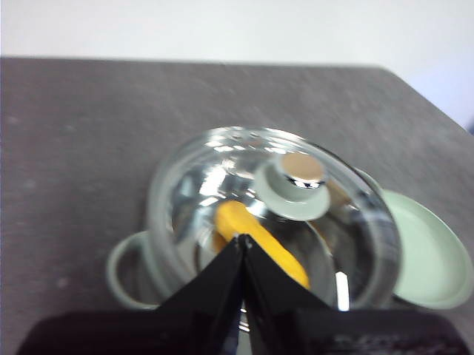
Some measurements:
**Question:** Forward distance along the gripper's axis, fingertips to the lid at column 321, row 211? Round it.
**Answer:** 14 centimetres.

**Question:** Tell me whether the lid at column 321, row 211 is left or right of the end effector.
**Answer:** Right.

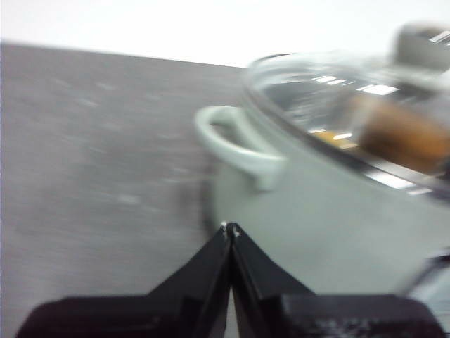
**Question:** Forward distance along the gripper's axis, fingertips to the lid at column 377, row 113? Round it.
**Answer:** 15 centimetres.

**Question:** Tell me whether the lid at column 377, row 113 is left or right of the end effector.
**Answer:** Right.

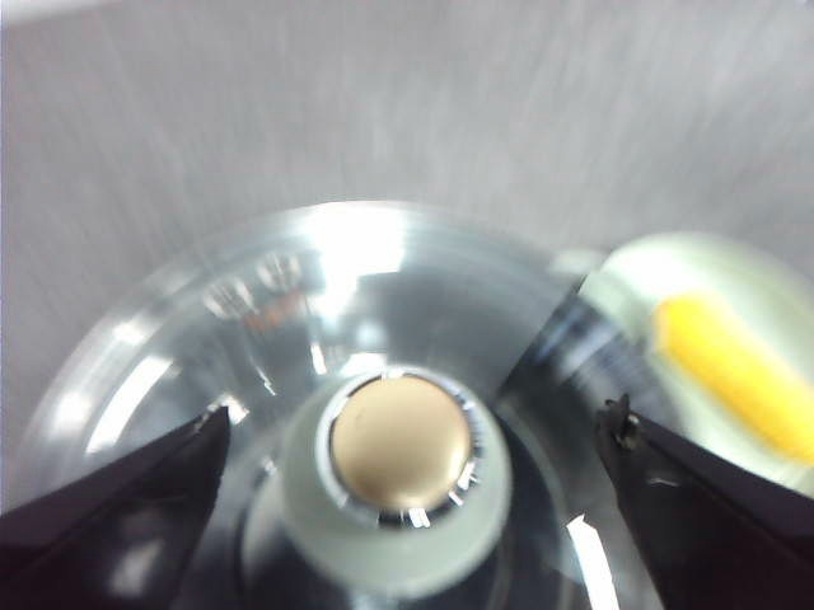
**Question:** Forward distance along the gripper's axis, fingertips to the yellow corn at column 700, row 333? Round it.
**Answer:** 23 centimetres.

**Question:** Tell me whether the yellow corn at column 700, row 333 is left or right of the end effector.
**Answer:** Right.

